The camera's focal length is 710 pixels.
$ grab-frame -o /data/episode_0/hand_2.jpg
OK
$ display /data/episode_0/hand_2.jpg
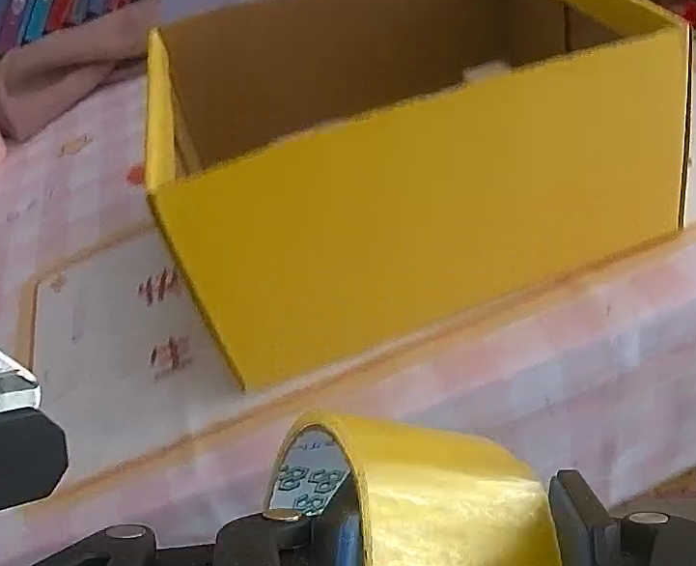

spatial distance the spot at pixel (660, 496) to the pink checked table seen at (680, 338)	79.0 cm
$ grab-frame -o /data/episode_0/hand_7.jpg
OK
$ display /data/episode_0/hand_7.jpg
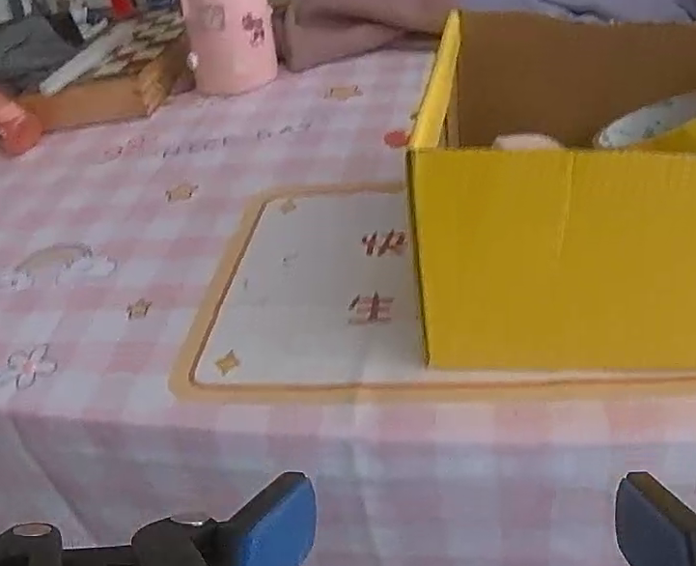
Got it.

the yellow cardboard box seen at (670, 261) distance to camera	28.4 cm
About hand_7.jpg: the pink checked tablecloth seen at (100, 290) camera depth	44.6 cm
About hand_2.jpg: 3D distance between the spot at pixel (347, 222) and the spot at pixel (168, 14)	49.1 cm
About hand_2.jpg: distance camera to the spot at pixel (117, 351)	38.5 cm
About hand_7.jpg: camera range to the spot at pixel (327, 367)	36.1 cm
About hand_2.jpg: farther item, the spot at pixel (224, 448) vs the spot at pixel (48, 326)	the spot at pixel (48, 326)
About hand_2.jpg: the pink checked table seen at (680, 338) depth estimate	32.6 cm
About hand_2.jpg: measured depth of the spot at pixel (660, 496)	98.9 cm
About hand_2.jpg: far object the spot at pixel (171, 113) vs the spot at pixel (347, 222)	the spot at pixel (171, 113)
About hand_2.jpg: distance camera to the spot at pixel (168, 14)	67.7 cm
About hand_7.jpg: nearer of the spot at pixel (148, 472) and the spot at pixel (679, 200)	the spot at pixel (679, 200)
